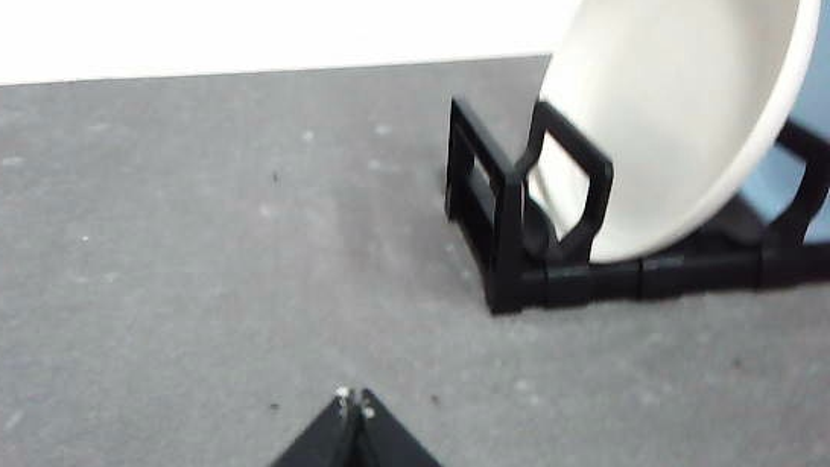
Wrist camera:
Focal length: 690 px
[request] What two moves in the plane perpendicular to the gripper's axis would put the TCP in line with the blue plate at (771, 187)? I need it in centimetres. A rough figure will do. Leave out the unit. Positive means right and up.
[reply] 25, -3
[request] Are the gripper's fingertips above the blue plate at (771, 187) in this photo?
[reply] no
